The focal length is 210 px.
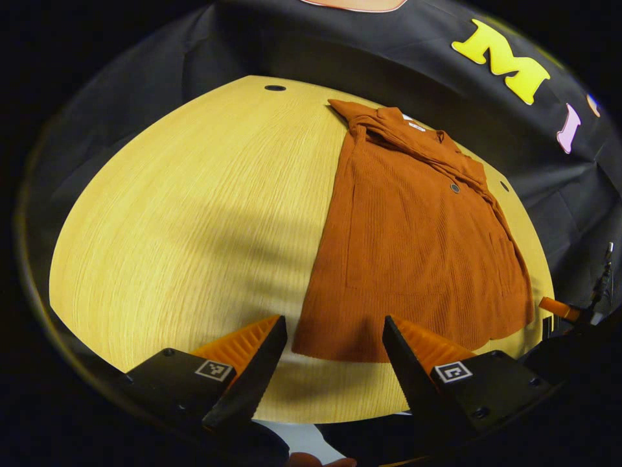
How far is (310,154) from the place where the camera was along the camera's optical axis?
10.64 inches

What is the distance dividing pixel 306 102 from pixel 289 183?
1.024 ft

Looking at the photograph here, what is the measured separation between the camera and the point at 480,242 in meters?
0.262

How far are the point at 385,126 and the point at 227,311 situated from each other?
420 millimetres

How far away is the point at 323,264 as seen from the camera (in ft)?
0.611

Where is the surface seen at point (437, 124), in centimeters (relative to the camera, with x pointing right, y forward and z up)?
(40.9, 51.2, 43.0)

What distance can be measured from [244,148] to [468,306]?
37.6 centimetres

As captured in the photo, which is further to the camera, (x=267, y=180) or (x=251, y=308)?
(x=267, y=180)

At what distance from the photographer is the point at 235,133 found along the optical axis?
26.4 centimetres

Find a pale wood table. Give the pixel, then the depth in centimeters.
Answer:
(186, 215), 17.9 centimeters

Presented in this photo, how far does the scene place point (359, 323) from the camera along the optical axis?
16.2 centimetres

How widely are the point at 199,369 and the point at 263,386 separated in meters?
0.042

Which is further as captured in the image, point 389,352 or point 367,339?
point 367,339

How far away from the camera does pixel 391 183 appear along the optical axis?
0.888 ft

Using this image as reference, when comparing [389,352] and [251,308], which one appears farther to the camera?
[251,308]

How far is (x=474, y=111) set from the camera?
39.3 cm

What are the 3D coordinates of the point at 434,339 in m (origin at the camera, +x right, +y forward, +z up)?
(0.071, 0.092, -0.072)

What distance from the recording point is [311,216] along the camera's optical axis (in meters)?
0.214
